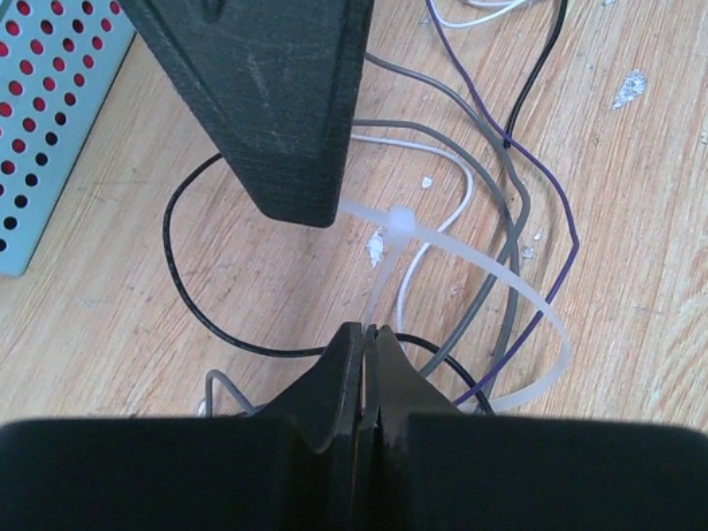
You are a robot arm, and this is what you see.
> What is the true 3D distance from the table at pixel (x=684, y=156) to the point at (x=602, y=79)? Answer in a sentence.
Measured point to point, the table at pixel (x=684, y=156) and the point at (x=602, y=79) are 4.7 cm apart.
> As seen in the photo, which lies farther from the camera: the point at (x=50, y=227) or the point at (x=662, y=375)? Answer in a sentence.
Comparing the point at (x=50, y=227) with the point at (x=662, y=375), the object at greater depth is the point at (x=50, y=227).
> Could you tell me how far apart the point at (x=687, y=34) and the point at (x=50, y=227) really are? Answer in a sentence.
Going straight from the point at (x=687, y=34) to the point at (x=50, y=227) covers 36.1 cm.
